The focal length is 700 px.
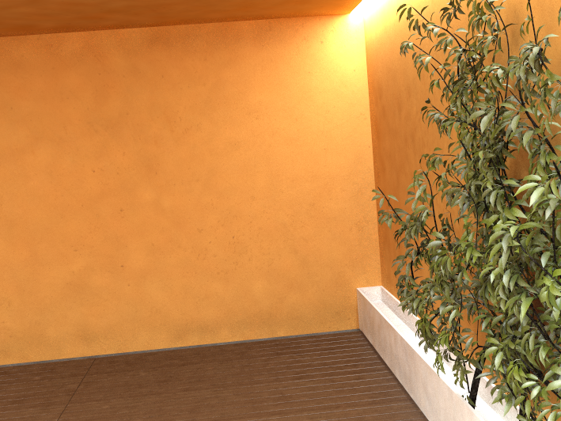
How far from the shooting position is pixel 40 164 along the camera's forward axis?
6450 mm

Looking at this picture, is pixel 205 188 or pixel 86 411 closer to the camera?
pixel 86 411

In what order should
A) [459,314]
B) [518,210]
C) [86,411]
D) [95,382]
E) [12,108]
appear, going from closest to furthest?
[518,210]
[459,314]
[86,411]
[95,382]
[12,108]

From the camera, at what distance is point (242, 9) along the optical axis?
595cm

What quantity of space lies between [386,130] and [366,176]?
761mm

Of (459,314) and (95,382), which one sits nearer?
(459,314)

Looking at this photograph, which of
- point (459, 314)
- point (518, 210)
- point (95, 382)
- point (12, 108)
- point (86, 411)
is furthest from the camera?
point (12, 108)

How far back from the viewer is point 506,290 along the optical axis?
2.77 metres

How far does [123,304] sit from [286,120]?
2311mm

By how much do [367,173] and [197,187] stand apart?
162 cm

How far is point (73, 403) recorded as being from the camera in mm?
5338

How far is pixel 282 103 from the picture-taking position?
6571 mm

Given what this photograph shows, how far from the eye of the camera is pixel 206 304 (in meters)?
6.69

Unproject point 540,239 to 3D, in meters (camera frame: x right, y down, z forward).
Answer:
(0.94, 0.10, 2.53)

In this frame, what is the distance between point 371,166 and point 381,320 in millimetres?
1639

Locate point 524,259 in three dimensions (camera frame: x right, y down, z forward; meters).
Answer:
(0.87, 0.18, 2.51)

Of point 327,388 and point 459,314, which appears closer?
point 459,314

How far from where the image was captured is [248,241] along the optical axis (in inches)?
262

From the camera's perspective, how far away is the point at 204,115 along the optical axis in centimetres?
653

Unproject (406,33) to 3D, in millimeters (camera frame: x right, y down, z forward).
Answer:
(924, -1299, 5137)

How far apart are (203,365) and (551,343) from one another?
402 cm

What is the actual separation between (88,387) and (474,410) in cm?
332

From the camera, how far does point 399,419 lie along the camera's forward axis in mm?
4545
